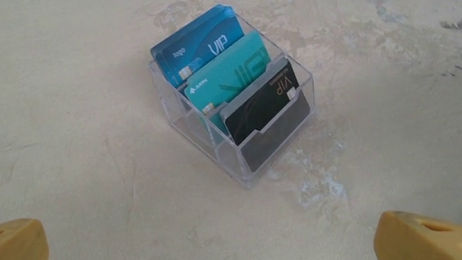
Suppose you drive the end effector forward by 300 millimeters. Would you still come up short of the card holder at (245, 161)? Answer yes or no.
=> No.
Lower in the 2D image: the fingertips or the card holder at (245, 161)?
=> The fingertips.
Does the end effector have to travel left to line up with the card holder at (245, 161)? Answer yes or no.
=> No.
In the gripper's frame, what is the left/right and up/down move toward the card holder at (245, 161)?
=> 30 millimeters to the right, 80 millimeters down.
